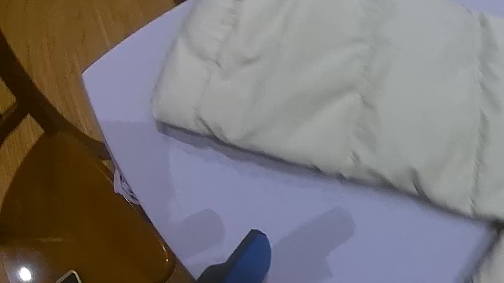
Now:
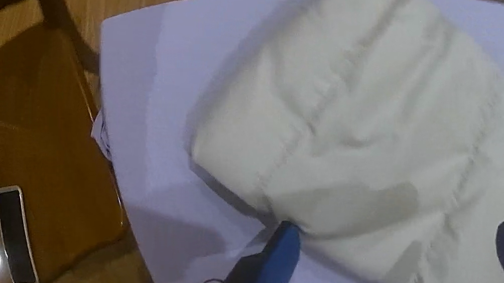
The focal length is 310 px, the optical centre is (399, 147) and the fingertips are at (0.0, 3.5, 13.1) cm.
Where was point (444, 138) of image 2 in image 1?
[331, 35]
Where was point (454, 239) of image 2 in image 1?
[372, 110]
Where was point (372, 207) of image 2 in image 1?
[280, 101]
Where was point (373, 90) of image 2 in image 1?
[252, 23]
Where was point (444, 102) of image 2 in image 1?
[322, 11]
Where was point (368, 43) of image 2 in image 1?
out of view
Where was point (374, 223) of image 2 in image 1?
[287, 113]
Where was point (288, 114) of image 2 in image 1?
[201, 62]
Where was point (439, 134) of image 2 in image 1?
[325, 33]
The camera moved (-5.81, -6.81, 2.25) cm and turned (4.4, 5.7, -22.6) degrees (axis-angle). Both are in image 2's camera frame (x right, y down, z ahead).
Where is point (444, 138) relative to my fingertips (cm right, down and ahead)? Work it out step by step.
Same point in image 1: (331, 35)
Lens distortion: too large to triangulate
Depth ~ 16.6 cm
Right of the camera = (x - centre x) * depth / focal length = (444 - 399) * 16.6 / 310 = 2.4 cm
Down from the camera = (y - centre y) * depth / focal length = (138 - 147) * 16.6 / 310 = -0.5 cm
From the fingertips = (right, down, depth) - fingertips = (2.4, -0.5, 16.6) - (0.0, 3.5, 13.1) = (2.4, -4.0, 3.5) cm
Between the fingers? no
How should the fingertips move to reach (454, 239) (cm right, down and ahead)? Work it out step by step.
Same point in image 1: (372, 110)
Lens distortion: small
With the camera's turn undone = (372, 110) rotated by (-4.4, -5.7, 22.6) degrees = (353, 120)
Parallax in y = 120 - 239 = -119 px
Pixels from centre = 120 - 147 = -27 px
Depth = (focal length * move down - pixels from centre * move ahead) / parallax = (310 * (-6.81) - (-27) * 2.25) / (-119) = (-2111.1 - (-60.75)) / (-119) = -2050.35 / (-119) = 17.2 cm
Right of the camera ~ 3.1 cm
Down from the camera ~ 5.4 cm
From the fingertips = (right, down, depth) - fingertips = (3.1, 5.4, 17.2) - (0.0, 3.5, 13.1) = (3.1, 1.9, 4.1) cm
Between the fingers? no
